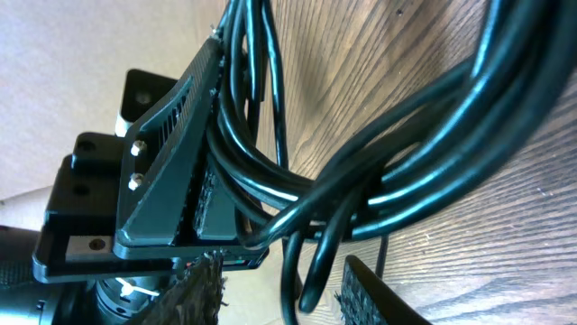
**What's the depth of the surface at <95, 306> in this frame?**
17.4 centimeters

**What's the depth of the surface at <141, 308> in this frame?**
16.1 centimeters

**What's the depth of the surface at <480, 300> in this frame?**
16.6 centimeters

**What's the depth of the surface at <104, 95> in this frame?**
63.3 centimeters

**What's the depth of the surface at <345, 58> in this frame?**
19.8 centimeters

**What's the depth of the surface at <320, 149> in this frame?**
28.0 centimeters

